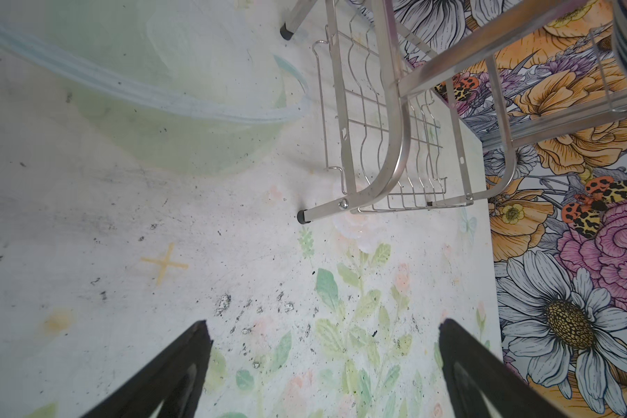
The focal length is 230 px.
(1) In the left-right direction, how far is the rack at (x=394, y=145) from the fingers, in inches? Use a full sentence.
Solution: The arm's lateral step to align the jaws with the rack at (x=394, y=145) is 2.0in right.
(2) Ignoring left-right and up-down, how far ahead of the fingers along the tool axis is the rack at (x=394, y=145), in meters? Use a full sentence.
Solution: Projected onto the approach axis, the distance from the fingertips to the rack at (x=394, y=145) comes to 0.109m.
